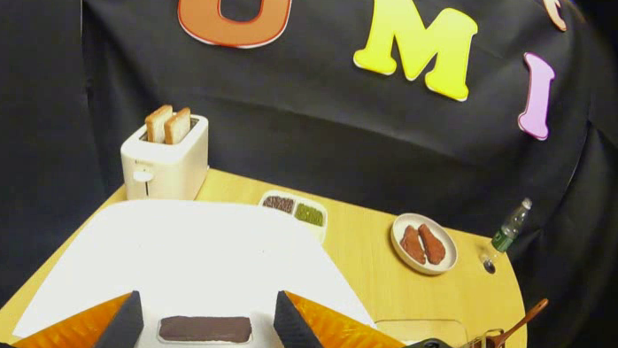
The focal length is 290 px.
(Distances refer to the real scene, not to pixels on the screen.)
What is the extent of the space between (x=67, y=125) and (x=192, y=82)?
0.346 metres

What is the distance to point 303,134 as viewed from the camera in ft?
2.161

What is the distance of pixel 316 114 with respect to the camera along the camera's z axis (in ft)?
2.099

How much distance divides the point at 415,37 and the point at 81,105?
845 millimetres

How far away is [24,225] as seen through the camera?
0.423 meters

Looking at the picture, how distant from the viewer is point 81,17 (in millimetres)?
417

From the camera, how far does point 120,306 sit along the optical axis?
10.1 cm

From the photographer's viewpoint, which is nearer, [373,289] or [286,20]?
[373,289]

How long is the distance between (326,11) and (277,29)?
122 millimetres

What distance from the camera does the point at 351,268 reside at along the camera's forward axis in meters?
0.456

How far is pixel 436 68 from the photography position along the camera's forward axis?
1.981 feet

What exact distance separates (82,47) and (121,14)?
137 mm

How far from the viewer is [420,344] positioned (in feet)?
0.279

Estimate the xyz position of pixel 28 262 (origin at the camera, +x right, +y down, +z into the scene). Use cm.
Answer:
(-73.4, 28.2, 44.3)

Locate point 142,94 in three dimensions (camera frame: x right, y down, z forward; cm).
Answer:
(-38.8, -23.0, 57.4)

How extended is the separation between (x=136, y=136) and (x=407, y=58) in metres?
0.607

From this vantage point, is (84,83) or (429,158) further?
(429,158)

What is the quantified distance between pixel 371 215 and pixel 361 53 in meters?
0.404

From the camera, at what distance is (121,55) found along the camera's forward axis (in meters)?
0.516

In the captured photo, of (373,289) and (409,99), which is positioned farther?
(409,99)

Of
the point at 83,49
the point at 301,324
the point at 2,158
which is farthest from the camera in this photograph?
the point at 83,49

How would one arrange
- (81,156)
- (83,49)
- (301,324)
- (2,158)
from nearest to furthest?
(301,324), (2,158), (83,49), (81,156)

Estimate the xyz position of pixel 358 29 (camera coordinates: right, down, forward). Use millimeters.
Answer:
(136, -360, 559)
